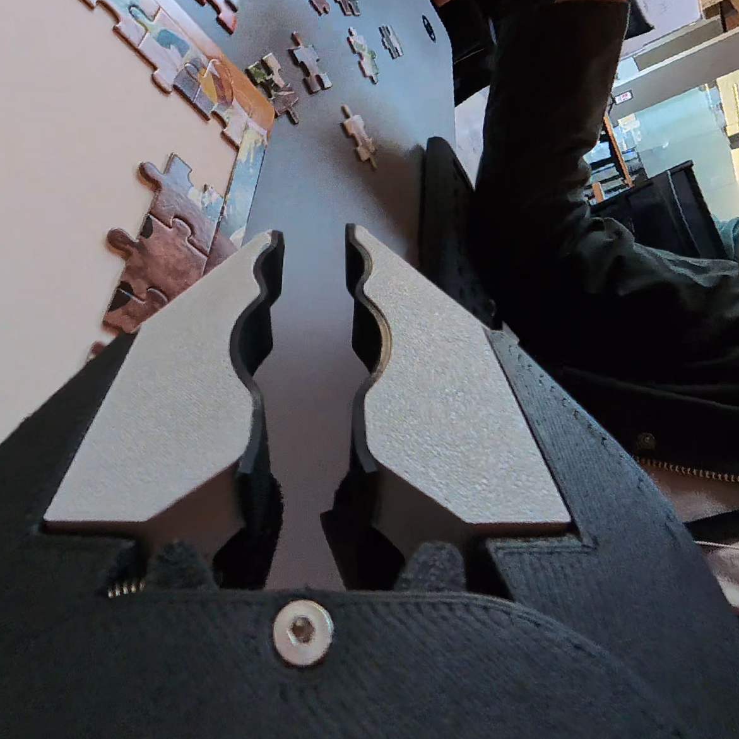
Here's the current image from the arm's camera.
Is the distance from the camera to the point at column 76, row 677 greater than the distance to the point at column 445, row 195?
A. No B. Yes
A
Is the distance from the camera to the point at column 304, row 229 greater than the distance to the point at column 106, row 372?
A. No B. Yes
B
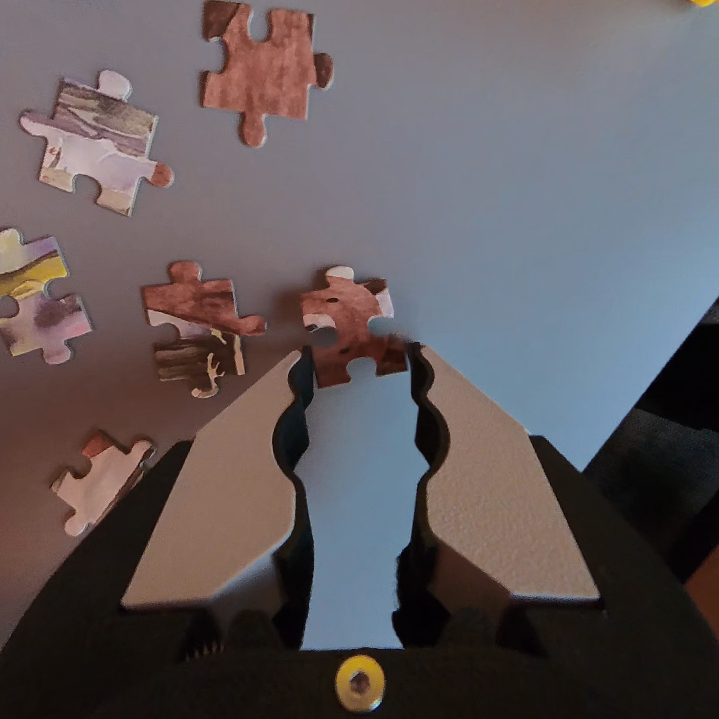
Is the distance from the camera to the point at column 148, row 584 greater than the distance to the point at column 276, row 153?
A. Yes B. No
B
